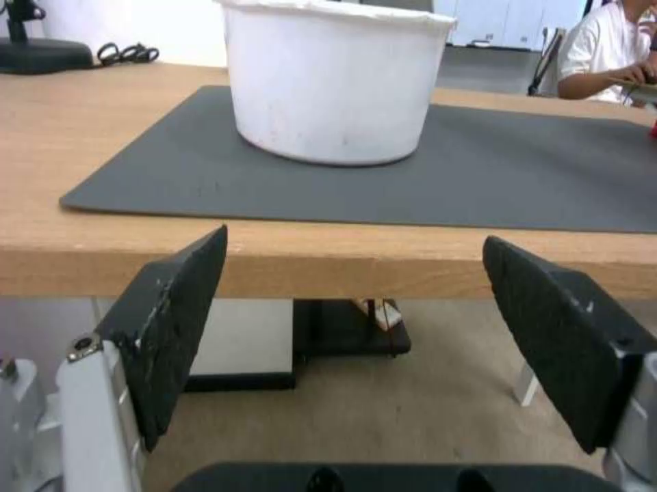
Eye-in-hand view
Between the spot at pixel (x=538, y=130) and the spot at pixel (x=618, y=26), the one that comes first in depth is the spot at pixel (x=538, y=130).
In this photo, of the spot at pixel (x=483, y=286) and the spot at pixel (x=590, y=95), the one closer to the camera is the spot at pixel (x=483, y=286).
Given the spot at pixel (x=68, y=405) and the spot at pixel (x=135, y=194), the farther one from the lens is the spot at pixel (x=135, y=194).
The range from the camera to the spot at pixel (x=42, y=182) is 24.0 centimetres.
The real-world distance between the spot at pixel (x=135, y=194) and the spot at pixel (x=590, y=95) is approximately 222.5 centimetres.
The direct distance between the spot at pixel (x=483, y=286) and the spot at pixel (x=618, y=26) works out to 239.3 centimetres.
